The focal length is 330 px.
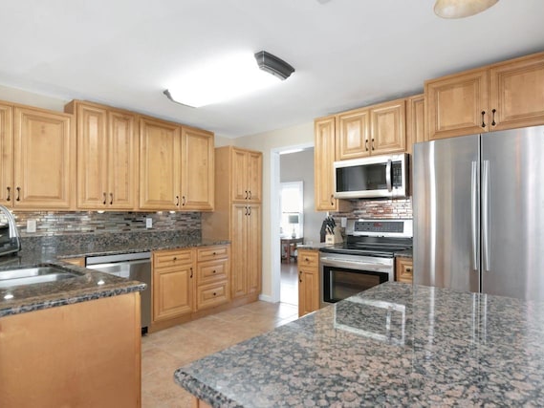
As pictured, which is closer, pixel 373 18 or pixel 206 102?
pixel 373 18

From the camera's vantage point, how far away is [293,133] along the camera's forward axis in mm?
4396

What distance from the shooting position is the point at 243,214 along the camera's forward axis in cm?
445

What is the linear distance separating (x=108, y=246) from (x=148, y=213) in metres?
0.68

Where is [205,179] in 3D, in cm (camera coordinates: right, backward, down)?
(-86, -425, -32)

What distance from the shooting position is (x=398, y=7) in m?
1.83

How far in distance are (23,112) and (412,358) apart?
3445 mm

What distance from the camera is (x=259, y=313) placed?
4065 mm

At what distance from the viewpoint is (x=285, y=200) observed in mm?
8774

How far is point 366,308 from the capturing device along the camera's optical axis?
3.67 ft

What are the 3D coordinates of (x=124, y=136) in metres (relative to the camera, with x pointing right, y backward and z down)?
(-1.55, -3.50, -0.71)

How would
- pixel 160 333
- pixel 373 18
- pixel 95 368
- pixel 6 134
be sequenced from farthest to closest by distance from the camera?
1. pixel 160 333
2. pixel 6 134
3. pixel 373 18
4. pixel 95 368

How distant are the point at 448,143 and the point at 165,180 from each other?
293 cm

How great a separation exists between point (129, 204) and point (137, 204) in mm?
81

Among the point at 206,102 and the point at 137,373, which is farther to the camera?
the point at 206,102

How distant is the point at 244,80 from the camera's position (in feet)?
9.20

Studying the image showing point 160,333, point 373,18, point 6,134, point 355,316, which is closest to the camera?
point 355,316

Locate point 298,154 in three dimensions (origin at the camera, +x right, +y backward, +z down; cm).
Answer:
(70, -846, -129)

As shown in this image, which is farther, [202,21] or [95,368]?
[202,21]

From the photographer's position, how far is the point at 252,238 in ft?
15.0

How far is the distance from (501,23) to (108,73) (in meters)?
2.85

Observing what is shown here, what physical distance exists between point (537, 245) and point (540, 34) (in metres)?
1.38

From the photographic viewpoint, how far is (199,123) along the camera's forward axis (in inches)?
170
